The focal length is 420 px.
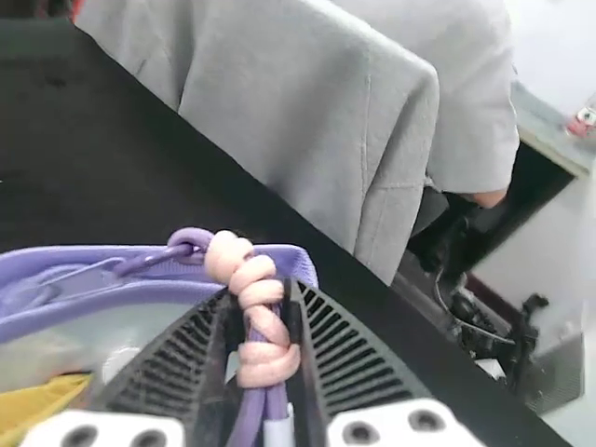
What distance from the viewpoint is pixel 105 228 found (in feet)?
1.284

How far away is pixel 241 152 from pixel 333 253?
8.14 inches

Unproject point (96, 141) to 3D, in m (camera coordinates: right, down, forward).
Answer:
(-0.229, -0.091, 0.461)

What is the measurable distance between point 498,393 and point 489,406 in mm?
25

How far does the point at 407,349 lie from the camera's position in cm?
43.7

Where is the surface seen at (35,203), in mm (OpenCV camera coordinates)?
(-244, -18, 380)

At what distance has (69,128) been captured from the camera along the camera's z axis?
45.8 cm

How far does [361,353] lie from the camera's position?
9.7cm

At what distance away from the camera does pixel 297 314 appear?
0.121 metres

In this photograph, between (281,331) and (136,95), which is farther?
(136,95)

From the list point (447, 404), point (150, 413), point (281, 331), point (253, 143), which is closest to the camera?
point (150, 413)

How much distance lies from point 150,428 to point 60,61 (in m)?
0.585

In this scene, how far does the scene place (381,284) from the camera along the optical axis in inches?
19.19

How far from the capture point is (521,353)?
1387 mm

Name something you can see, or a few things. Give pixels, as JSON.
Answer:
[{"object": "purple slider ring", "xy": [176, 249]}]

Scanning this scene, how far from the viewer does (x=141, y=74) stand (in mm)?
620

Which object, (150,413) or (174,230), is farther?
(174,230)

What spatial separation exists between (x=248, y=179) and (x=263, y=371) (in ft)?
1.376
